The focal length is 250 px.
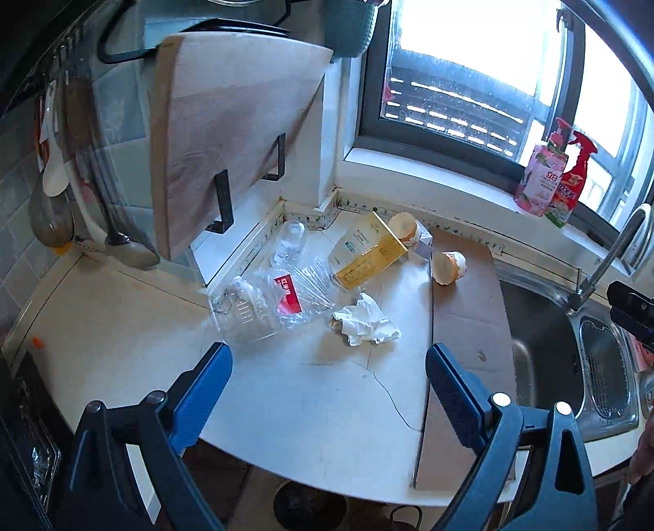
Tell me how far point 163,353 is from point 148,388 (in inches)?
2.45

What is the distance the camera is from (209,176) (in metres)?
0.216

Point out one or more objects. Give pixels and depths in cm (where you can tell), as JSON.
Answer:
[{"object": "cardboard sheet", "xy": [470, 323], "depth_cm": 36.5}, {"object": "crumpled white tissue", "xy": [365, 323], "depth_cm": 34.3}, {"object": "white counter", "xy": [311, 392], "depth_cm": 29.7}, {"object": "red label", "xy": [289, 295], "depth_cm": 36.4}, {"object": "bin", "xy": [309, 507]}, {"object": "wooden board", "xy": [229, 135], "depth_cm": 20.2}]

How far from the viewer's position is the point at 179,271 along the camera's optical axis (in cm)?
34.5

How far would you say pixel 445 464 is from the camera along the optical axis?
22.0 centimetres

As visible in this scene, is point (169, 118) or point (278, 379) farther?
point (278, 379)

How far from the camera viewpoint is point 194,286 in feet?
1.155

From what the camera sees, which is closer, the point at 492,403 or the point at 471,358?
the point at 492,403

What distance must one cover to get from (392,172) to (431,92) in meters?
0.265

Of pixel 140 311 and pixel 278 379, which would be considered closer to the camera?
pixel 278 379

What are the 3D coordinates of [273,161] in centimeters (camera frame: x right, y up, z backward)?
(-8.2, 18.1, -36.1)

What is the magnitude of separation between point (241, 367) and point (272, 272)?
0.512 ft

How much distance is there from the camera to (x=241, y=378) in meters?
0.303

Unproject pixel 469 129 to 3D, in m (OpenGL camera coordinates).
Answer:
(0.376, 0.385, -0.496)

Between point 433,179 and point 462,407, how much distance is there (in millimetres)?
534

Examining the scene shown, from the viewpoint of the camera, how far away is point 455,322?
14.42 inches

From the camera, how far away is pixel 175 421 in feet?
0.200

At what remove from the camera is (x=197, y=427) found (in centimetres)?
7.3
